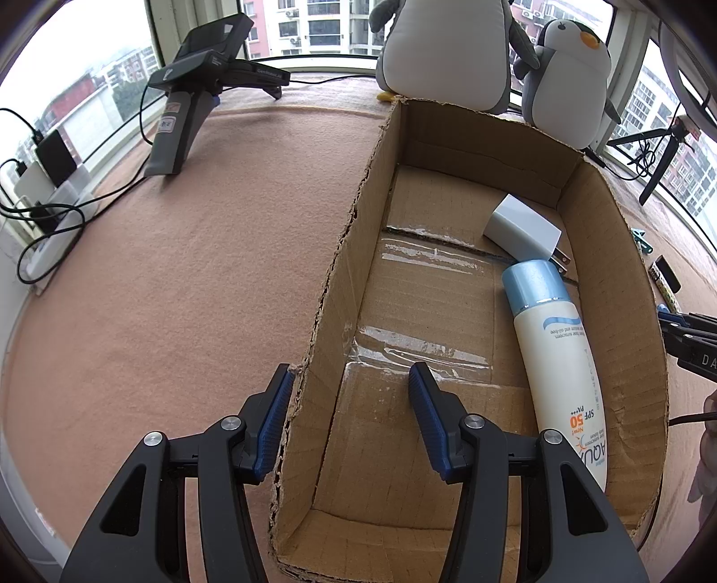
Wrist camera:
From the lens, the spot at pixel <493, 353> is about 13.2 cm away.
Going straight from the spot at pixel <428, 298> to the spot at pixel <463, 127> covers 13.2 cm.
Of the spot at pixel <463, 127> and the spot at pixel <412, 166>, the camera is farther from the spot at pixel <412, 166>.
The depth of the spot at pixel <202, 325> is 14.2 cm.
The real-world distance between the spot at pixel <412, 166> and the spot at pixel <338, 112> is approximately 13.3 cm.
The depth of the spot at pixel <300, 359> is 13.5 cm.
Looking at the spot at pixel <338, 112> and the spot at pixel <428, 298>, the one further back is the spot at pixel <338, 112>.
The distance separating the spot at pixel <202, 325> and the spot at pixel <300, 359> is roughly 6.3 cm.
